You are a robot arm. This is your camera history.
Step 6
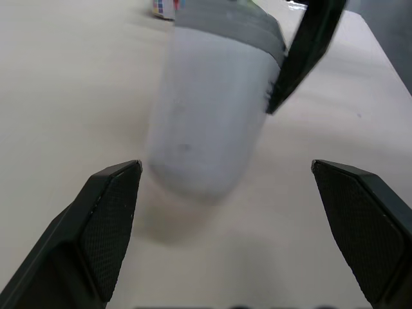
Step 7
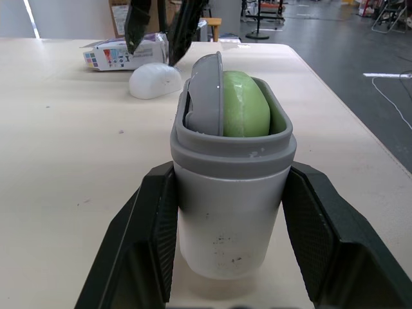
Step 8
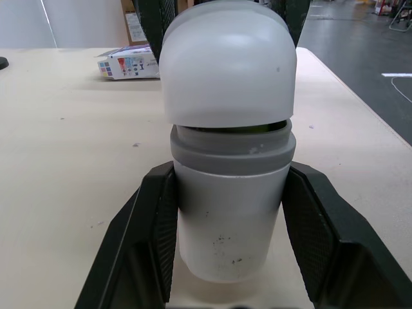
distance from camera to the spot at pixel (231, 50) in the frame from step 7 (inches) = 18.8
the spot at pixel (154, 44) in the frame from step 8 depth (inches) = 3.6
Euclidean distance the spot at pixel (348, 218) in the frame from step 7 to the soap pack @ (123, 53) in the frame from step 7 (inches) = 14.0
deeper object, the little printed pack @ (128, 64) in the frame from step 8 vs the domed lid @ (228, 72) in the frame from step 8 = little printed pack
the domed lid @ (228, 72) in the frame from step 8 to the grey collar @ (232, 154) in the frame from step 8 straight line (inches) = 0.9
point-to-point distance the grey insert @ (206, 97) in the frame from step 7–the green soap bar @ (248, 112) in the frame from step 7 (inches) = 0.6
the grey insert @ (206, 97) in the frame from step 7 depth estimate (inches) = 3.3
